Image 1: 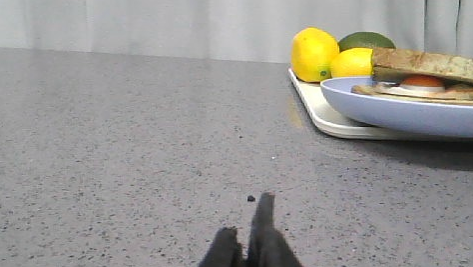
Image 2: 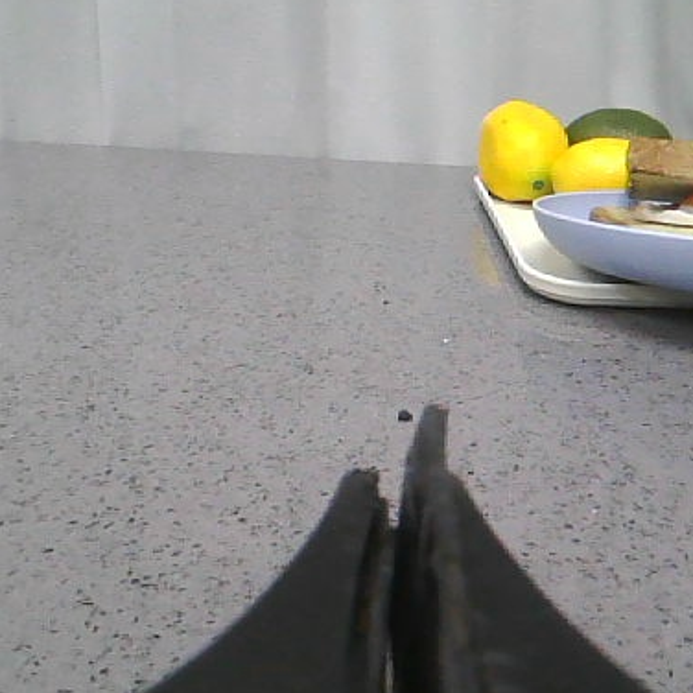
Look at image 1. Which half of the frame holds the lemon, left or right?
Right.
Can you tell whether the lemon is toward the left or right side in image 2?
Right.
